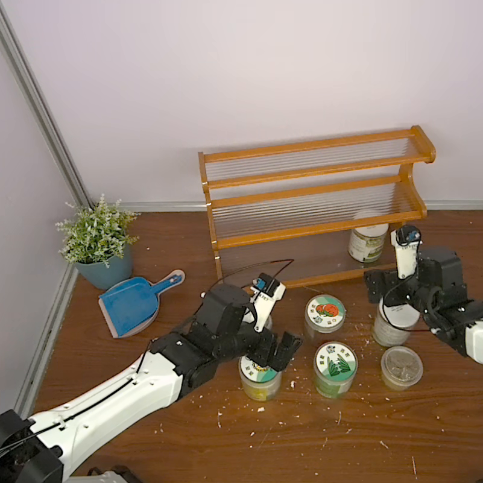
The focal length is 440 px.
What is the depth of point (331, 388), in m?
0.85
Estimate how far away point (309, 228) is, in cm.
97.9
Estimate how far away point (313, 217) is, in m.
1.00
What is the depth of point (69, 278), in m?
1.15
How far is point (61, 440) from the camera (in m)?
0.44
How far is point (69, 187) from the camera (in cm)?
118.5
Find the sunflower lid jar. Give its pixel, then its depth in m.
(258, 383), 0.827 m
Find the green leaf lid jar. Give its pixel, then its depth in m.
(335, 363), 0.845 m
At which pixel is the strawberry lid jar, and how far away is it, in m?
(324, 313), 0.916 m
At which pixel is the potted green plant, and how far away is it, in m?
(97, 238), 0.972 m
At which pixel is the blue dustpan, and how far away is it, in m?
(128, 305), 1.028 m
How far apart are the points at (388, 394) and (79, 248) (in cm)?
72.4
